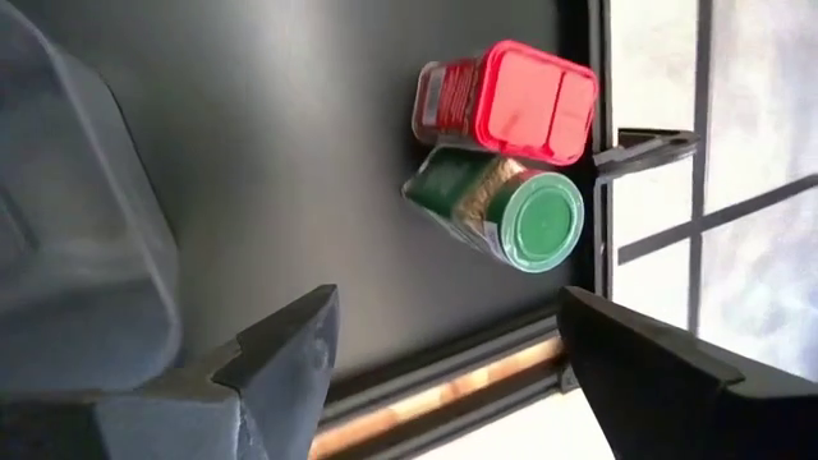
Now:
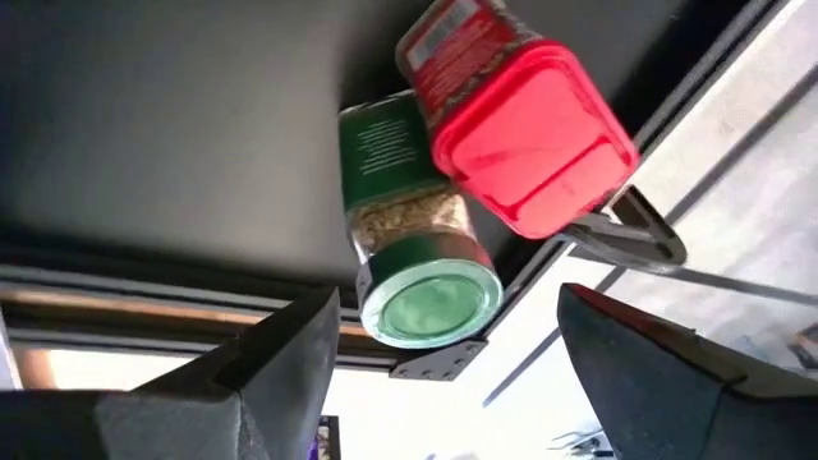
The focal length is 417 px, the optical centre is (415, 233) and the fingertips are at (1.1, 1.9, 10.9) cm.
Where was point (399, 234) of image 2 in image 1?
[491, 198]
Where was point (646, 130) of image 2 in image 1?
[594, 57]
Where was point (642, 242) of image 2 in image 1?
[658, 147]
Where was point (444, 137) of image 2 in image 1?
[478, 128]
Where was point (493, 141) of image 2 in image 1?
[505, 111]
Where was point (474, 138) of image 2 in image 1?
[494, 117]
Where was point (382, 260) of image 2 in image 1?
[491, 212]
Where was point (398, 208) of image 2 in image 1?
[480, 189]
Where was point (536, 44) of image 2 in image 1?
[489, 51]
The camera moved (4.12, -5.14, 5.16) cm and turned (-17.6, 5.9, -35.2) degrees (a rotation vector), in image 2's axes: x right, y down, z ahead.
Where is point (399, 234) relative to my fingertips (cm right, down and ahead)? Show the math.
Same point in image 1: (491, 198)
Lens distortion: small
Corrected for the turn = (491, 198) rotated by (17.6, -5.9, 35.2) degrees = (499, 113)
Parallax in y = 113 - 234 = -121 px
Pixels from centre = 113 - 233 = -120 px
Depth = (focal length * move down - pixels from centre * move ahead) / parallax = (417 * (-5.14) - (-120) * 5.16) / (-121) = (-2143.38 - (-619.2)) / (-121) = -1524.18 / (-121) = 12.6 cm
Right of the camera = (x - centre x) * depth / focal length = (399 - 415) * 12.6 / 417 = -0.5 cm
Down from the camera = (y - centre y) * depth / focal length = (234 - 233) * 12.6 / 417 = 0.0 cm
From the fingertips = (right, down, depth) - fingertips = (-0.5, 0.0, 12.6) - (1.1, 1.9, 10.9) = (-1.6, -1.9, 1.7) cm
Between the fingers? no
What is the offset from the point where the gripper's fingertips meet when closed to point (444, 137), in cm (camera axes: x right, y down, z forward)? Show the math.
Same point in image 1: (478, 128)
Lens distortion: small
Corrected for the turn = (478, 128) rotated by (17.6, -5.9, 35.2) degrees = (536, 39)
Parallax in y = 39 - 137 = -98 px
Pixels from centre = 39 - 233 = -194 px
Depth = (focal length * move down - pixels from centre * move ahead) / parallax = (417 * (-5.14) - (-194) * 5.16) / (-98) = (-2143.38 - (-1001.04)) / (-98) = -1142.34 / (-98) = 11.7 cm
Right of the camera = (x - centre x) * depth / focal length = (444 - 415) * 11.7 / 417 = 0.8 cm
Down from the camera = (y - centre y) * depth / focal length = (137 - 233) * 11.7 / 417 = -2.7 cm
From the fingertips = (right, down, depth) - fingertips = (0.8, -2.7, 11.7) - (1.1, 1.9, 10.9) = (-0.3, -4.6, 0.8) cm
Between the fingers? no
